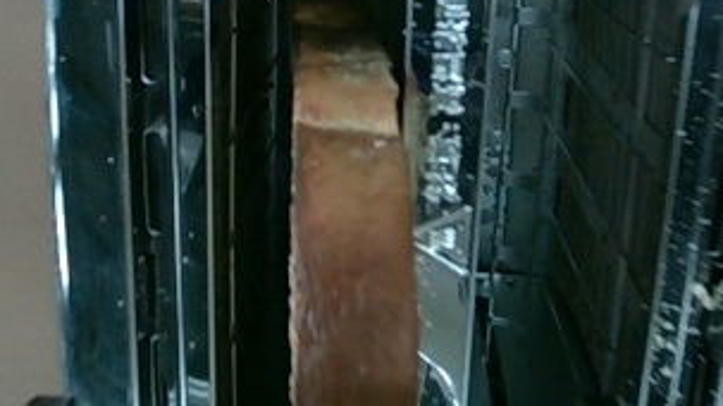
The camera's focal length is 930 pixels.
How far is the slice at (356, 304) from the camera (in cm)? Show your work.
Actual span ≈ 1.9 cm
Opposite edges: (289, 304), (418, 304)
Span in pixels = 418 − 289 = 129 px
Depth = focal length × actual span / span in pixels = 930 × 1.9 / 129 = 13.7 cm
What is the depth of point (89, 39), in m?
0.17
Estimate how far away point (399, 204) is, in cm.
14.0
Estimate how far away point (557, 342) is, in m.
0.24
